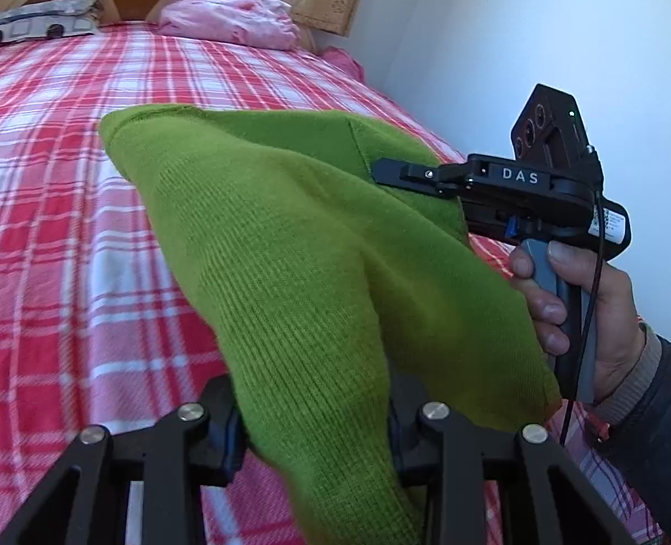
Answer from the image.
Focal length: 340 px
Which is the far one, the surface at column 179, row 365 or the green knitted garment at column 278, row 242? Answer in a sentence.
The farther one is the surface at column 179, row 365.
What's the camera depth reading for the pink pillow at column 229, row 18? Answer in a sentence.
The pink pillow at column 229, row 18 sits about 38.8 inches away.
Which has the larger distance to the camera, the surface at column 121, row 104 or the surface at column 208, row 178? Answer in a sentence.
The farther one is the surface at column 121, row 104.
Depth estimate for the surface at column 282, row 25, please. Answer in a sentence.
It's 42.9 inches away.
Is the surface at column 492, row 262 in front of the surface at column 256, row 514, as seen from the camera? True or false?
false
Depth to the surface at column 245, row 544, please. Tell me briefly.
4.7 inches or so.
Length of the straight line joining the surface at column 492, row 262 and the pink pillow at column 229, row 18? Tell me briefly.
50.0 inches
